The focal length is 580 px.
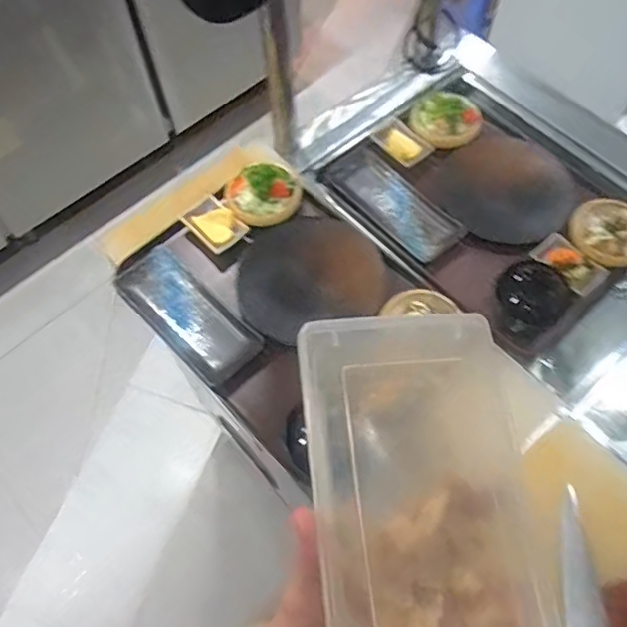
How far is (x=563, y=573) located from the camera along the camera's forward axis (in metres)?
0.602

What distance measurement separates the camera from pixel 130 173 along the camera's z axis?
178.3 cm

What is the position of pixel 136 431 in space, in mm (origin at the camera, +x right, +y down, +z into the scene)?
(-462, 308, 1517)

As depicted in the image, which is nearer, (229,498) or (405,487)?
(405,487)

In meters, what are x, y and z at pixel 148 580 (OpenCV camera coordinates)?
(-0.414, 0.672, 1.460)

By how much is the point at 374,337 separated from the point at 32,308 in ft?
5.224

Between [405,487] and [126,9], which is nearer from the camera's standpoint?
[405,487]

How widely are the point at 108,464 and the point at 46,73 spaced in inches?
39.64

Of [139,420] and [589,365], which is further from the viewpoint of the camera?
[139,420]

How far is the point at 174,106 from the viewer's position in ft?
5.723

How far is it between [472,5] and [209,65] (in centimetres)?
107.2

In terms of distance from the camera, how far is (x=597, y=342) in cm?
79.8

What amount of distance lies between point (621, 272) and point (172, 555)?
1225mm

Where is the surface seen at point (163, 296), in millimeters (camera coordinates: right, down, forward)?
(-198, -23, 766)

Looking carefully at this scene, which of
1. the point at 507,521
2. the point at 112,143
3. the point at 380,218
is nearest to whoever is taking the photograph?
the point at 507,521

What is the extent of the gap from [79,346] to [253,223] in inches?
41.18

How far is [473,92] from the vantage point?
3.356 ft

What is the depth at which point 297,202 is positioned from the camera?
82.1 centimetres

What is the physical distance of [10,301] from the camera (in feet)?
5.580

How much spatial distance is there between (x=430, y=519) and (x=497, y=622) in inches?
2.76

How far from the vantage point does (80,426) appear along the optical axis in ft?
5.456

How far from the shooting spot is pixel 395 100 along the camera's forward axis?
976 mm

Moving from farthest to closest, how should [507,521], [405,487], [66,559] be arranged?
[66,559] → [507,521] → [405,487]
